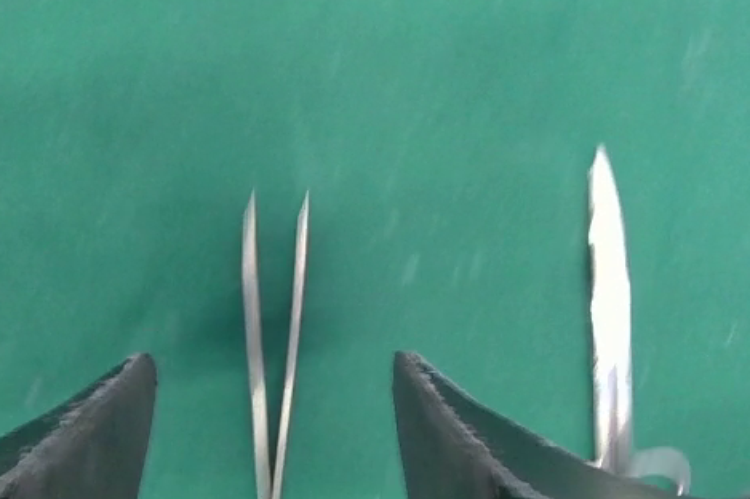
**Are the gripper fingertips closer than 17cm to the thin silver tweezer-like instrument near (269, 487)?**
Yep.

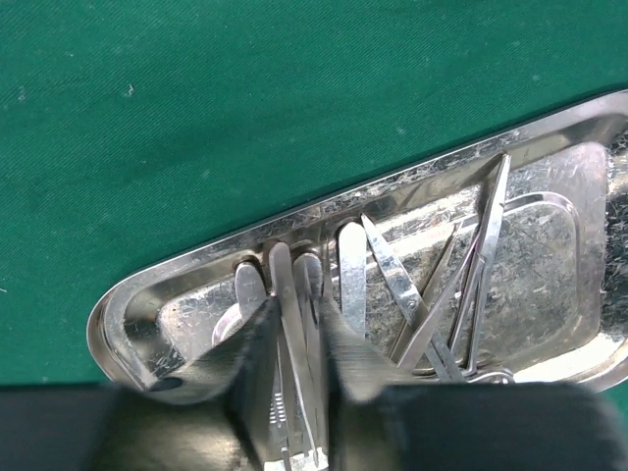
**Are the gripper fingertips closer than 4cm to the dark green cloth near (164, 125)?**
Nope.

